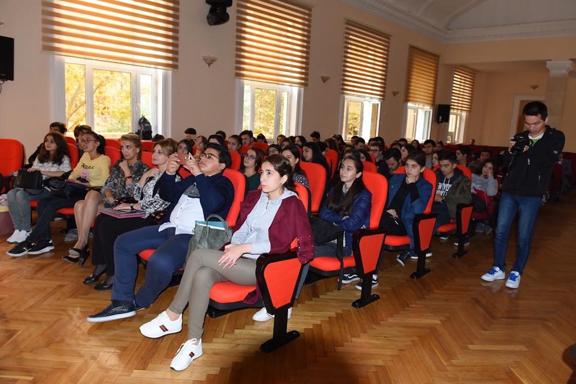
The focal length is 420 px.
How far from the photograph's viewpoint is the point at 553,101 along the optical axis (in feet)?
38.0

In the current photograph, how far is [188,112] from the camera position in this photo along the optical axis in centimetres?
730

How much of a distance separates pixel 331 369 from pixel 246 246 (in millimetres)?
844

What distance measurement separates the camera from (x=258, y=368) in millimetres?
2313

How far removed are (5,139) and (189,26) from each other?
358cm

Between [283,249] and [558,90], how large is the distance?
1232 centimetres

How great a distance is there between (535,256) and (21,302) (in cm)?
498

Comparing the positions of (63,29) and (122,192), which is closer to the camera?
(122,192)

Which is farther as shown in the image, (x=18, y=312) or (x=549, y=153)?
(x=549, y=153)

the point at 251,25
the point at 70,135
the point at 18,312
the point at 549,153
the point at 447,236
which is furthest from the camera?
the point at 251,25

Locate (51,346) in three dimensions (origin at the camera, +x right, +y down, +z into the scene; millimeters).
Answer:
(-1371, 896, 2431)

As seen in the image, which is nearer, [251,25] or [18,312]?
[18,312]

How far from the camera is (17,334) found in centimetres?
253

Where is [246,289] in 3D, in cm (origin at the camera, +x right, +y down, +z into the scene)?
(-23, 54, 231)

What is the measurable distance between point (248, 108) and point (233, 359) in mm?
6560

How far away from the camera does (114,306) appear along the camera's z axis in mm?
2755

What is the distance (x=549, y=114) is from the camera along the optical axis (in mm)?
11782

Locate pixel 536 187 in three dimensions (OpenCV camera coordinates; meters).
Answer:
(2.08, -0.04, 3.47)

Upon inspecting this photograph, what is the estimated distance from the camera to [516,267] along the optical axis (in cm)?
375

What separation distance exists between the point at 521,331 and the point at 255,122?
6597 millimetres

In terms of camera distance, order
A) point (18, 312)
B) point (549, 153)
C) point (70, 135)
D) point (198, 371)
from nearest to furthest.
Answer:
point (198, 371)
point (18, 312)
point (549, 153)
point (70, 135)

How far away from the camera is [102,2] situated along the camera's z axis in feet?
19.4

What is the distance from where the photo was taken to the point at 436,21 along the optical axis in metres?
12.3
